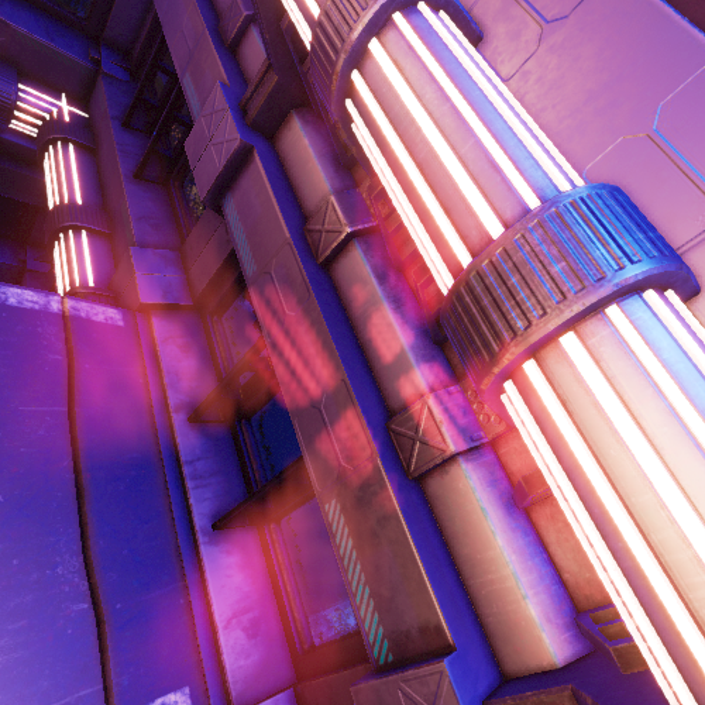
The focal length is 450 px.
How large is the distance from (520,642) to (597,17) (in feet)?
10.2

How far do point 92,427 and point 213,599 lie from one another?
6.20ft

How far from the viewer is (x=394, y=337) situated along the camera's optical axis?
3.15m

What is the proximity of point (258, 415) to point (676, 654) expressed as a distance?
163 inches

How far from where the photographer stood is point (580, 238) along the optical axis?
4.87ft

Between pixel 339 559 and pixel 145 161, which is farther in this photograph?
pixel 145 161

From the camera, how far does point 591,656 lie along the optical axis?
2.09 metres

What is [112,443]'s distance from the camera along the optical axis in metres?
4.21

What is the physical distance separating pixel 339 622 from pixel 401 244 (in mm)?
3176

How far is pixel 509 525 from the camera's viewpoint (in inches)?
97.5

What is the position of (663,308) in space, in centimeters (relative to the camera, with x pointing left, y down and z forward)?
(-100, -14, 141)

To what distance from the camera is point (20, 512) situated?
135 inches

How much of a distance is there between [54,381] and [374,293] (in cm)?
306

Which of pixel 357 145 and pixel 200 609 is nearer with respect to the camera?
pixel 357 145

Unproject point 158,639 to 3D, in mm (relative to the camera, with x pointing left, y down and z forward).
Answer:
(1529, 2284, 3502)

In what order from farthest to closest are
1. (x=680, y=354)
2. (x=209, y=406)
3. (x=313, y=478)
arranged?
(x=209, y=406) → (x=313, y=478) → (x=680, y=354)

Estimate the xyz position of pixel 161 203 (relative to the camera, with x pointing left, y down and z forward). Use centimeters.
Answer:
(262, -202, 652)

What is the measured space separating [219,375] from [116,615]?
2512 millimetres

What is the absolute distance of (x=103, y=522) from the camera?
3752mm

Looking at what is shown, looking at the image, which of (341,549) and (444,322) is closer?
(444,322)

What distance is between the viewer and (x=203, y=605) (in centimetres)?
387

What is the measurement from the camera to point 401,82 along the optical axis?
2.21 meters

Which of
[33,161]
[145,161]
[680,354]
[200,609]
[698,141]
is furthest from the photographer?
[33,161]
